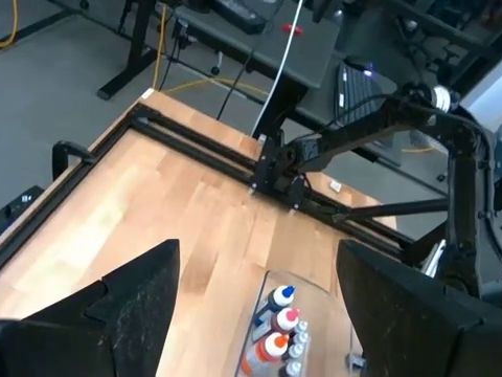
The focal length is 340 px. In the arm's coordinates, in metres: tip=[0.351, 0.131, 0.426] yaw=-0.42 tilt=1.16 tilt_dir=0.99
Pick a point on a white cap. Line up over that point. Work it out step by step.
White cap: pixel (288, 314)
Where the gripper would land: below the image
Gap right in the image ≈ 0.208 m
Gap up in the image ≈ 0.155 m
Image right, in the arm's axes = (cos(yaw), sin(yaw)) = (cos(-0.42), sin(-0.42)) = (0.913, -0.408)
Image up, in the arm's axes = (-sin(yaw), cos(yaw)) = (0.408, 0.913)
Move = gap right × image right + gap up × image up = 0.208 × (0.913, -0.408) + 0.155 × (0.408, 0.913) = (0.253, 0.057) m
Goal = tip + move = (0.351, 0.131) + (0.253, 0.057) = (0.604, 0.188) m
Length of the move = √(0.253² + 0.057²) = 0.259 m
Lined up before moving (within 0.02 m)? 0.259 ≥ 0.02, so no
